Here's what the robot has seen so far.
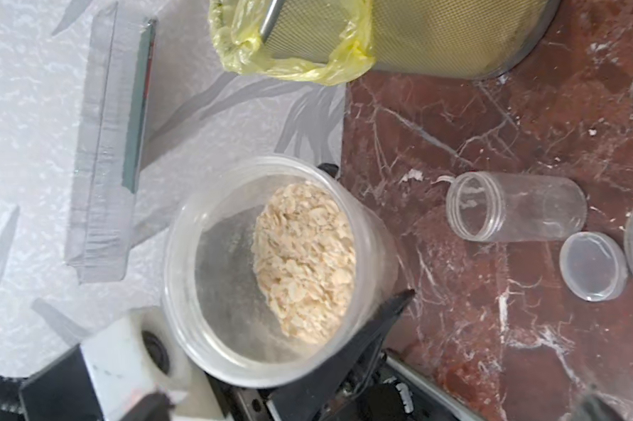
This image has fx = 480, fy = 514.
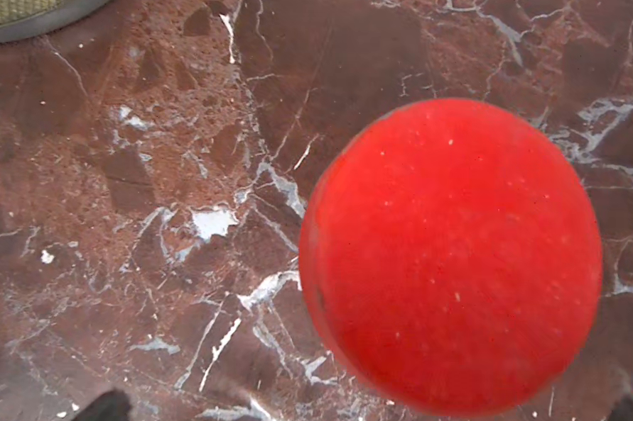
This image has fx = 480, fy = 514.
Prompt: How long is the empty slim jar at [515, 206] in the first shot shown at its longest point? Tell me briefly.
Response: It measures roughly 13 centimeters.

